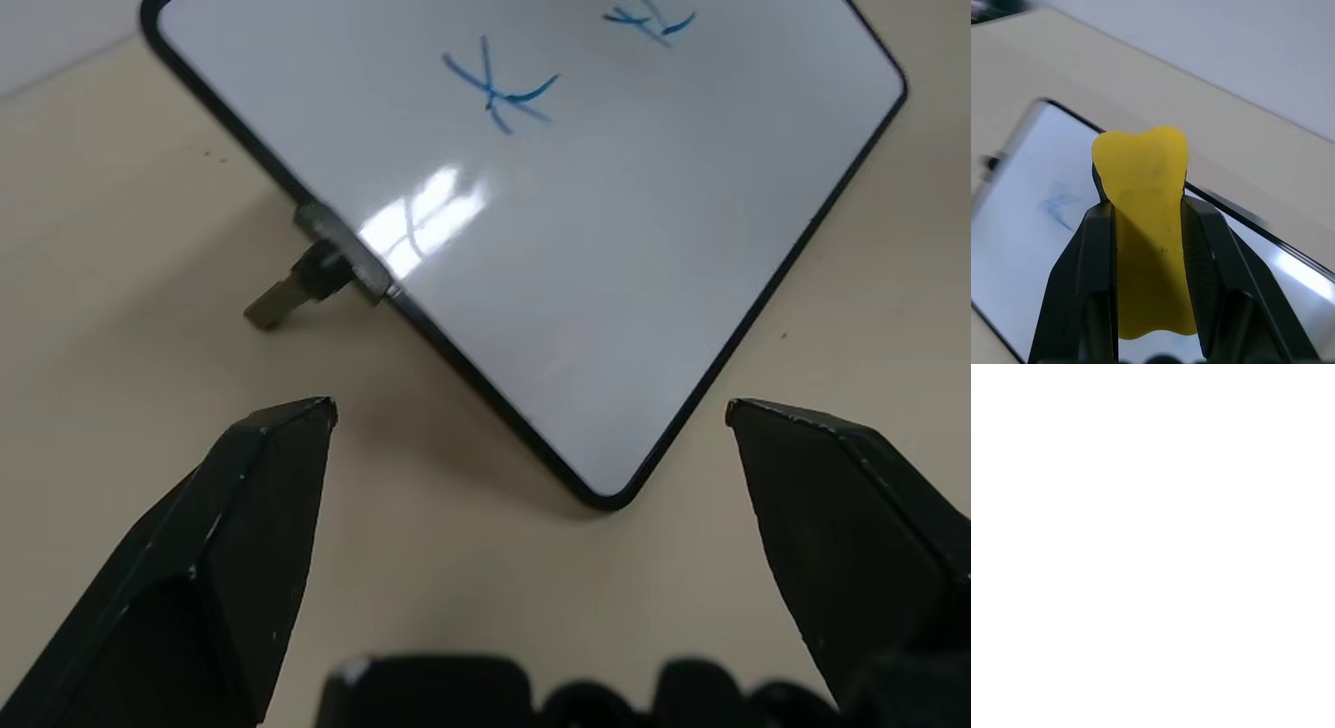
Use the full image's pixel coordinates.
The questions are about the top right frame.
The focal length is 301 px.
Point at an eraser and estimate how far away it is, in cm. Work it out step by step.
Location: (1146, 221)
Endpoints: (1138, 134), (1153, 330)
Size in the image = sqrt((1153 - 1138)**2 + (330 - 134)**2) = 197 px
True size ~ 6.4 cm
Distance from the camera = focal length * true size / size in the image = 301 * 6.4 / 197 = 9.8 cm
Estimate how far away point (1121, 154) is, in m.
0.099
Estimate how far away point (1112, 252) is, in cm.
7.0
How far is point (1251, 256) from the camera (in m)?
0.069
